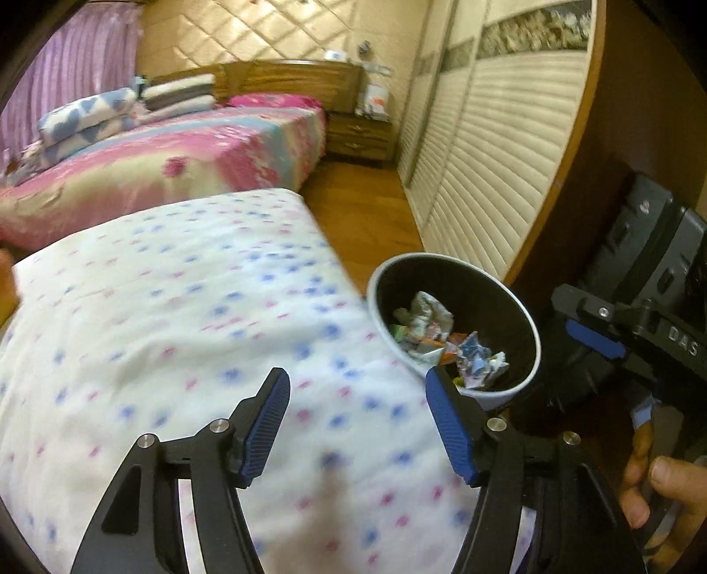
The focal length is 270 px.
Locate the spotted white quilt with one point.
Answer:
[177,318]

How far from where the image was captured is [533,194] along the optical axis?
1.667 feet

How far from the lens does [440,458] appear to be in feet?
0.477

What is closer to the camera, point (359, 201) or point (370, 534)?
point (370, 534)

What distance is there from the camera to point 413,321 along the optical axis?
33.9cm

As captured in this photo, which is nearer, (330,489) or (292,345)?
(330,489)

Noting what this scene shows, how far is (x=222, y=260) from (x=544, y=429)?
0.738m

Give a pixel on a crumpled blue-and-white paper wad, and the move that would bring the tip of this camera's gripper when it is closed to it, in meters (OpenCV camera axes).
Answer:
(480, 358), offset (0.149, 0.032, 0.178)

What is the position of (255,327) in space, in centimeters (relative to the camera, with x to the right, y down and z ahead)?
(-7.5, 1.8, 19.4)

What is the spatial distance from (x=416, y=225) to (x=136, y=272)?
142.6cm

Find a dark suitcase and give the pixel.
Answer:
(654, 247)

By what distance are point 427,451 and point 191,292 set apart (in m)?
0.219

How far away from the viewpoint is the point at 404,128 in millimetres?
2100

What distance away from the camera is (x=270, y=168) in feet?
2.634

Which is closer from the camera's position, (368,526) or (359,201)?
(368,526)

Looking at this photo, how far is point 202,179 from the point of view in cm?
50.7

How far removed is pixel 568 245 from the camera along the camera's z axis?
17.86 inches

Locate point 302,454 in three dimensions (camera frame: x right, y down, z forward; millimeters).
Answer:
(-31, 85, 137)

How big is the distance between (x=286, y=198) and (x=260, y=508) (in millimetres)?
357

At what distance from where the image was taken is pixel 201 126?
28.16 inches
